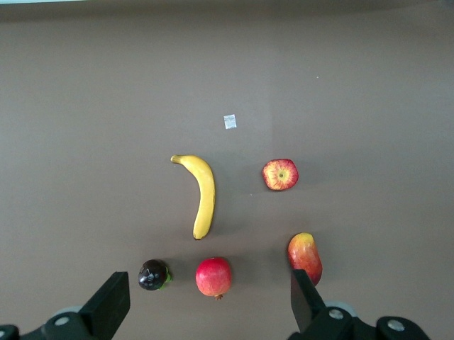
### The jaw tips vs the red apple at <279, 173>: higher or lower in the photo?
lower

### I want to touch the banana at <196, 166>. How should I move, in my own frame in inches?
left 2, up 2 and forward 17

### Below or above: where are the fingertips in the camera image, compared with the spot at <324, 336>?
above

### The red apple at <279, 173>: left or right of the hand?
right

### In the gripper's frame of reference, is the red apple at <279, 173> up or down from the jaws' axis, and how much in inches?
up 1

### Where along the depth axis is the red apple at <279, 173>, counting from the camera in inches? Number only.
22

